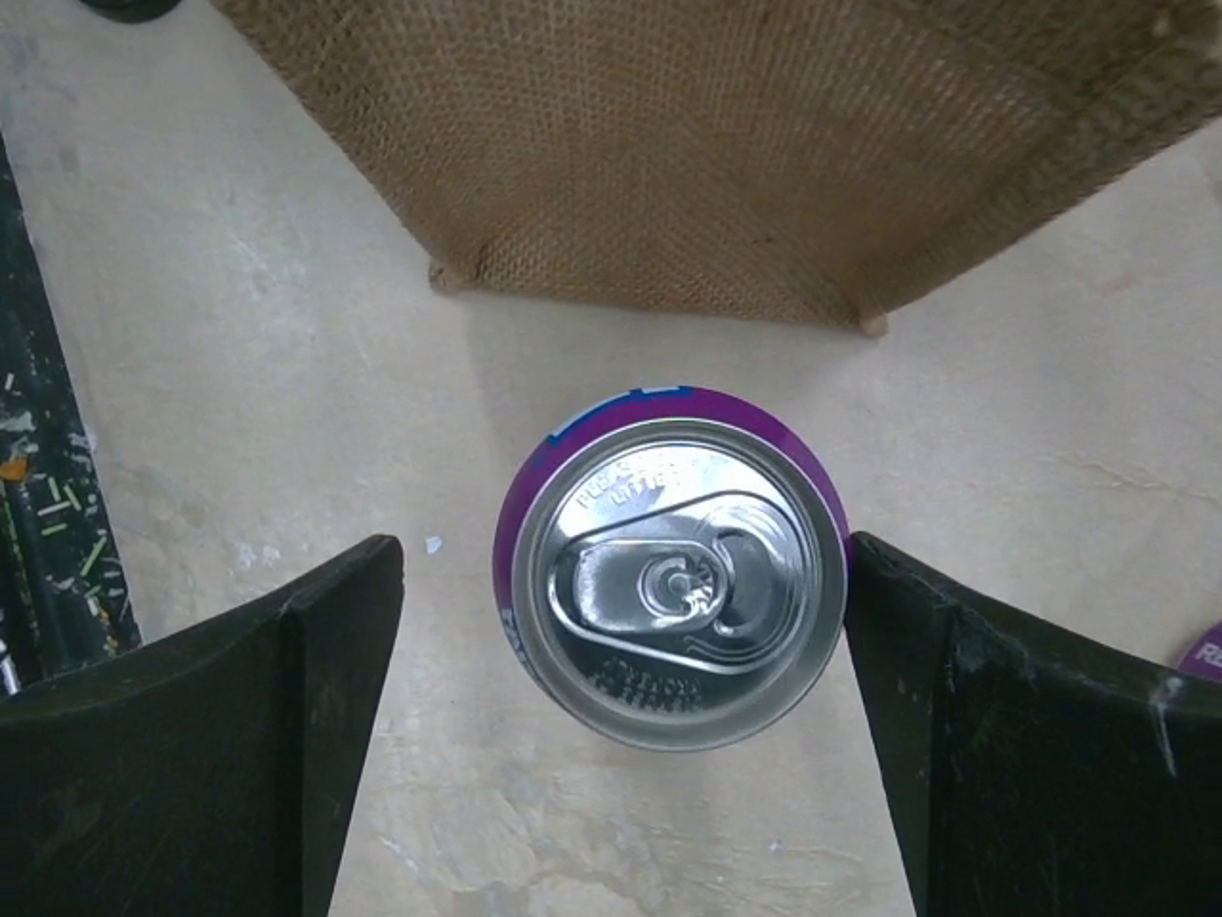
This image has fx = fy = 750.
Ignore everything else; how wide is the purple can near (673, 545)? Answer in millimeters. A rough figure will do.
Approx. 59 millimeters.
